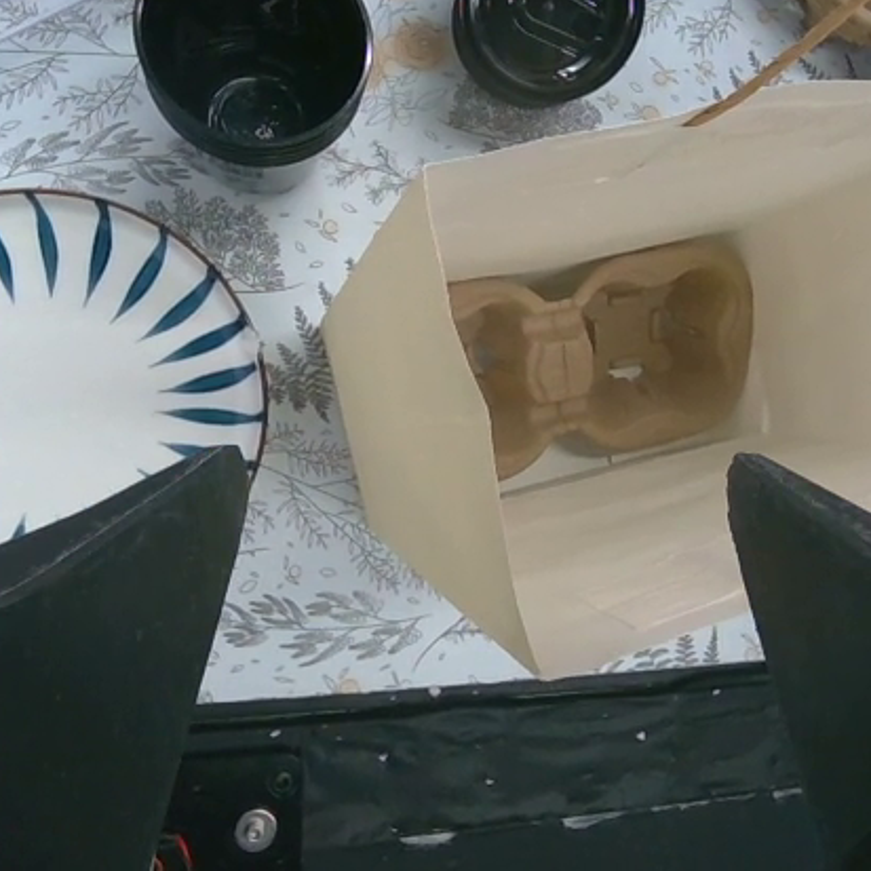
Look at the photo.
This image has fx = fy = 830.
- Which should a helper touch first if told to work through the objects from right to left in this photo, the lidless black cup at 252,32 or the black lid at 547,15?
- the black lid
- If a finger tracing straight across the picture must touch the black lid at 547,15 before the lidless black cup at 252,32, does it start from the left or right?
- right
